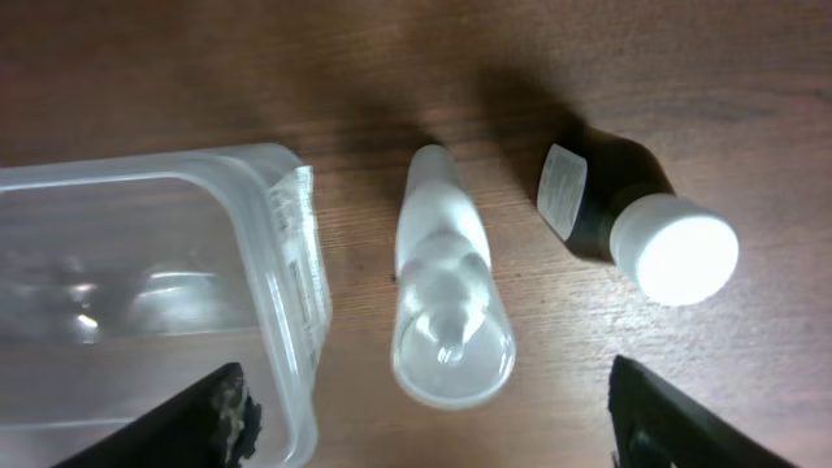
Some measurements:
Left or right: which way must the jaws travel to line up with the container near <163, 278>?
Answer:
left
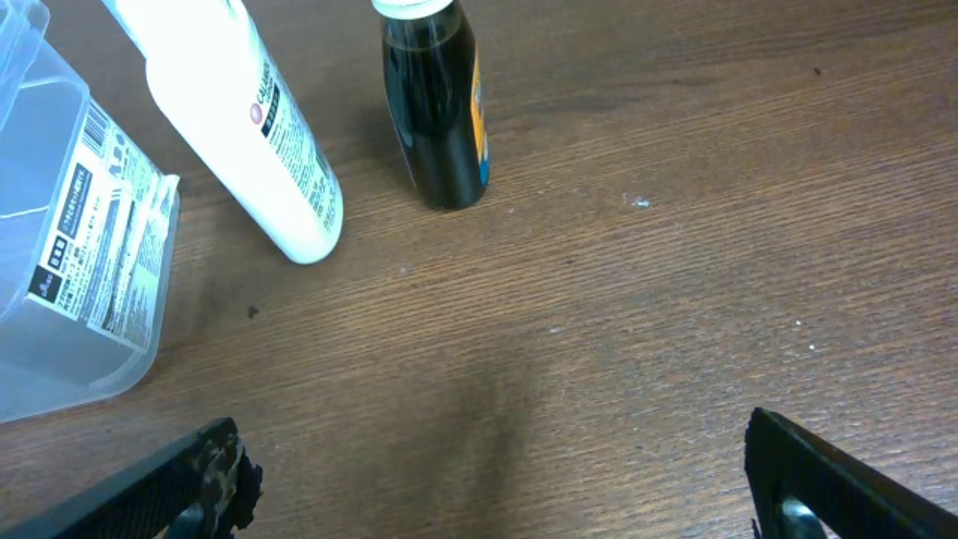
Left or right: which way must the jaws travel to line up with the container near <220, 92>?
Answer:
left
